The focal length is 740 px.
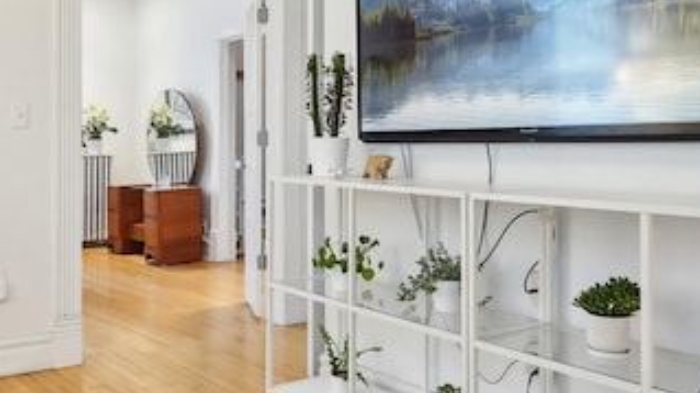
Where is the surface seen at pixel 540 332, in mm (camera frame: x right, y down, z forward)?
(535, 384, 2185)

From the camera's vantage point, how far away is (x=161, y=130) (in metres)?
7.05

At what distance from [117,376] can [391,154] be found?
1613 mm

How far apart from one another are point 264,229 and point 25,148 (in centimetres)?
172

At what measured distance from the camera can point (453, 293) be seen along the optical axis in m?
2.34

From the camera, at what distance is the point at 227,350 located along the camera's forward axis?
374cm

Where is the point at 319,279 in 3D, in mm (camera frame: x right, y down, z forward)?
(-128, 323, 2895)

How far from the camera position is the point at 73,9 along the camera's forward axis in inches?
132

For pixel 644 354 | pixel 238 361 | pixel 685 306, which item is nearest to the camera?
pixel 644 354

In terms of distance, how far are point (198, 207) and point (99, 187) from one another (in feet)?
4.71

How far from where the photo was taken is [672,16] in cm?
191

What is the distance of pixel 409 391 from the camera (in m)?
2.77

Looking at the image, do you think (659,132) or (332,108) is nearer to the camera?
(659,132)

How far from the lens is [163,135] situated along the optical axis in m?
7.06

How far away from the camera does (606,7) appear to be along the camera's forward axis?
205cm

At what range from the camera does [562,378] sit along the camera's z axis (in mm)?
2314

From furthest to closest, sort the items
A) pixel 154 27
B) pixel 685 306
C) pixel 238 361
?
pixel 154 27
pixel 238 361
pixel 685 306

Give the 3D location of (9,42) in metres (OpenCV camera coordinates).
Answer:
(-1.56, -0.70, 3.20)

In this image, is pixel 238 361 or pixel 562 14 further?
pixel 238 361

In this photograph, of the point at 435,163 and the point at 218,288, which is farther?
the point at 218,288

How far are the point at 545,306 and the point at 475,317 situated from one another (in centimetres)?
30

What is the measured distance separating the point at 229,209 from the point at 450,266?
4563 mm

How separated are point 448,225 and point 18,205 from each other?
6.47ft
